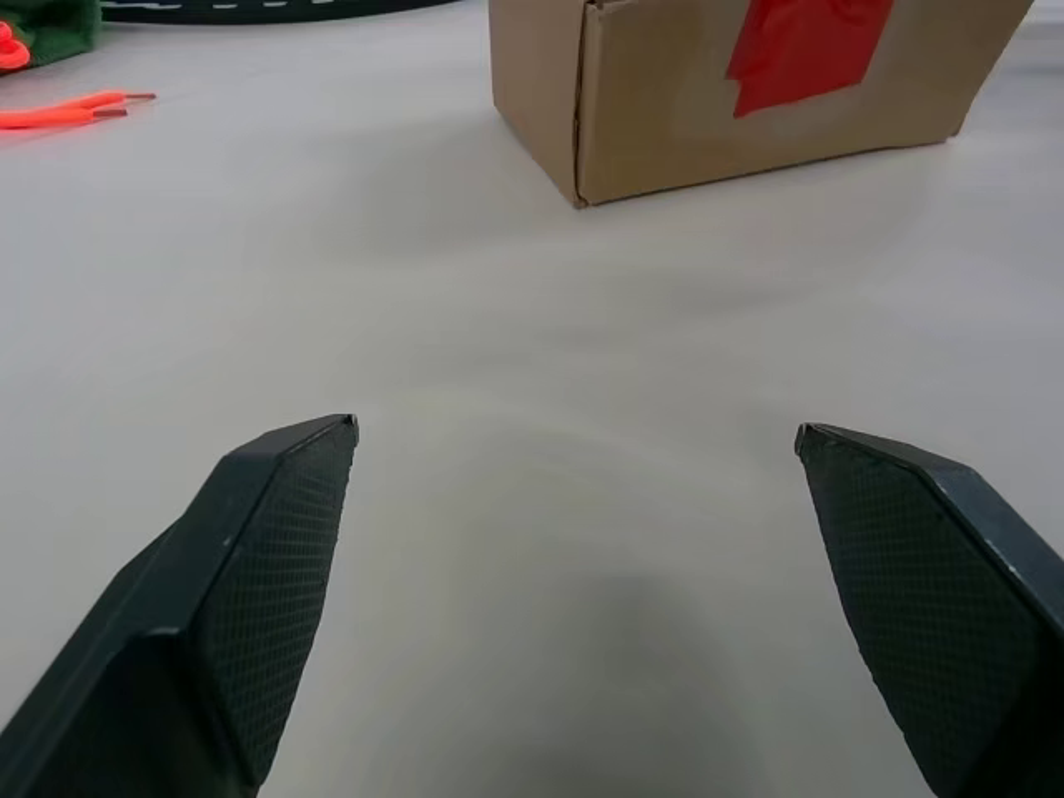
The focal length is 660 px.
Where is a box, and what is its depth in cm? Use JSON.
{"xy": [629, 95], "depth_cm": 19.4}
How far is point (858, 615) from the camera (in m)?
0.083
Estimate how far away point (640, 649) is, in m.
0.104
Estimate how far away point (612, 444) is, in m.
0.139
